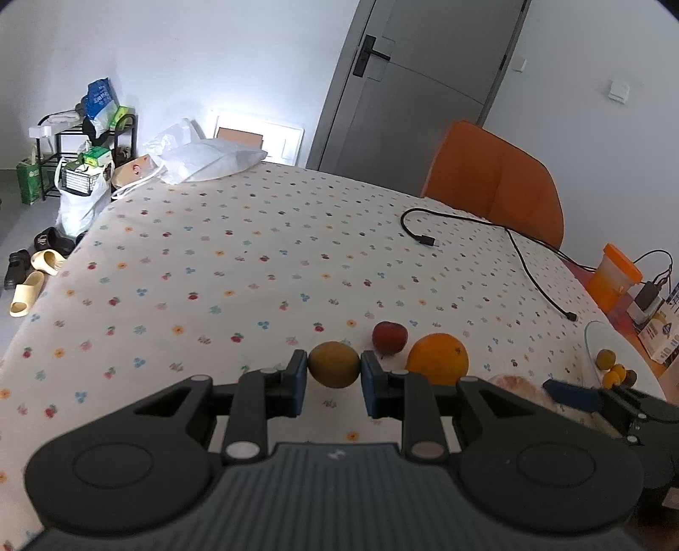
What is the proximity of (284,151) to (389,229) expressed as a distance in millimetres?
1388

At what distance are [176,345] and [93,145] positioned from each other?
1.698 m

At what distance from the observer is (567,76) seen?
897 millimetres

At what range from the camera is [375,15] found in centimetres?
113.0

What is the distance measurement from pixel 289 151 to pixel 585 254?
1.474 m

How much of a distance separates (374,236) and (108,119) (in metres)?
1.633

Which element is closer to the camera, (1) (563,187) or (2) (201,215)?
(2) (201,215)

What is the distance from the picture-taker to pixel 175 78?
4.009ft

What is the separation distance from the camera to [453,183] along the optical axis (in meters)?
0.666

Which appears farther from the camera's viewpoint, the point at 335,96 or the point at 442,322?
the point at 335,96

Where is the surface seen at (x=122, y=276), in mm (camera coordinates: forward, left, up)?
(191, 156, 5)

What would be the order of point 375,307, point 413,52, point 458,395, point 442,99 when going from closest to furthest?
point 458,395 → point 375,307 → point 413,52 → point 442,99

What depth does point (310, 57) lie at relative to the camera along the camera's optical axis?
127.1 centimetres

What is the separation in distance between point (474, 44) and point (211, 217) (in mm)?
1786

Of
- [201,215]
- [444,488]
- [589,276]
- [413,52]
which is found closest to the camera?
[444,488]

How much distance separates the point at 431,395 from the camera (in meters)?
0.086

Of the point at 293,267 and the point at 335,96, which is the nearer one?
the point at 293,267

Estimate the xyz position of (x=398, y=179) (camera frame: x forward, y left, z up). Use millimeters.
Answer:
(1744, -360, 598)

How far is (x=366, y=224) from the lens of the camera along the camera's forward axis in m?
0.366

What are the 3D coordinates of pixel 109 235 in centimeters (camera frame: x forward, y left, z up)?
(21.6, 19.3, 4.0)

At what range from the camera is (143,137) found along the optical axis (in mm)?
1387

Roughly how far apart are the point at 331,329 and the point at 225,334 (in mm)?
73

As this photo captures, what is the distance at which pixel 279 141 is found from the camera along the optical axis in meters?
1.526
